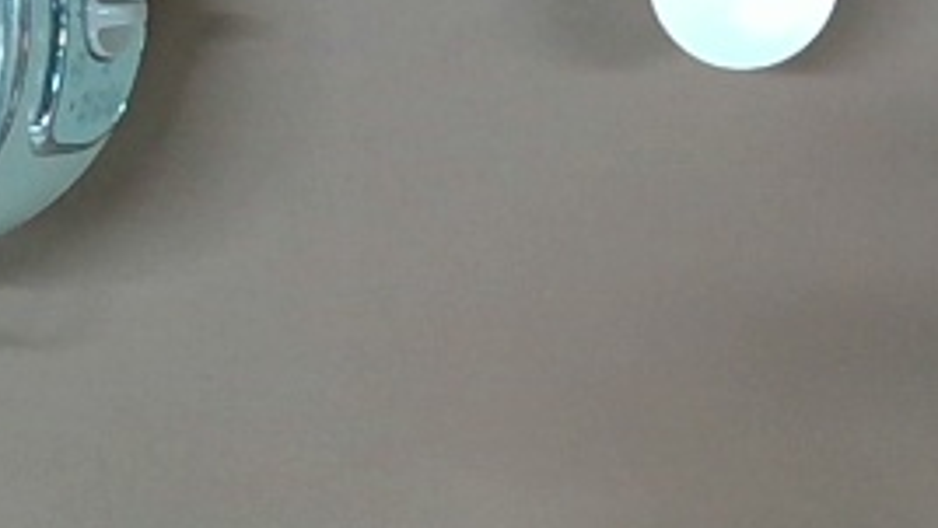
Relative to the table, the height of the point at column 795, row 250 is 0 cm.
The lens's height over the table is 64 cm.
